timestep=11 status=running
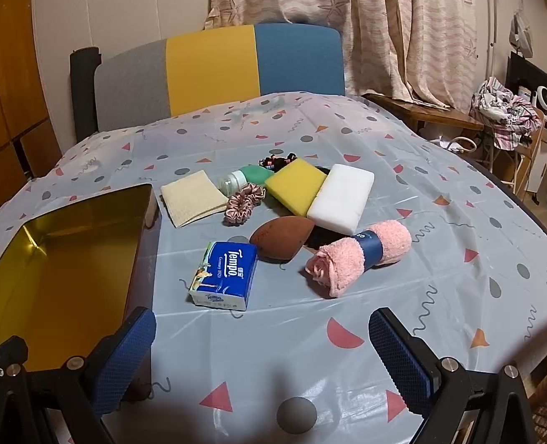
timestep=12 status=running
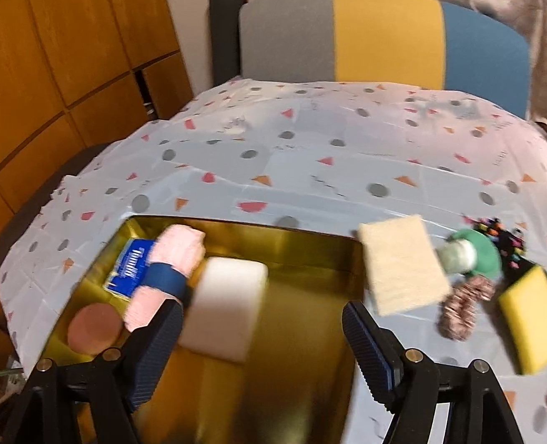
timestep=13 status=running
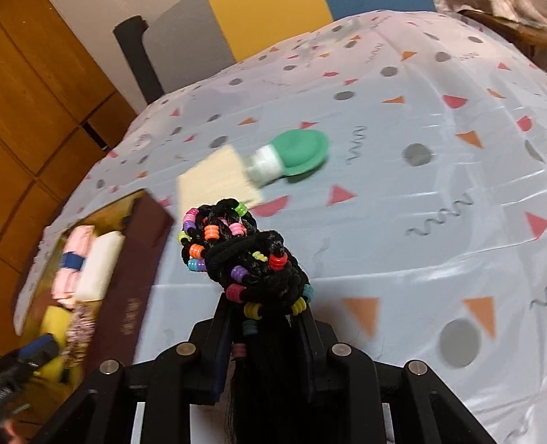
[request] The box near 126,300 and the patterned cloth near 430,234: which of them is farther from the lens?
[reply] My answer is the box.
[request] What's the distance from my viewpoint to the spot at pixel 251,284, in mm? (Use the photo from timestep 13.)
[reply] About 97mm.
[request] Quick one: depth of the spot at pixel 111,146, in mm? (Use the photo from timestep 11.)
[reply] Around 608mm.
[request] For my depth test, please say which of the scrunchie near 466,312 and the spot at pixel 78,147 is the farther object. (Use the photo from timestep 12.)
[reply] That's the spot at pixel 78,147.
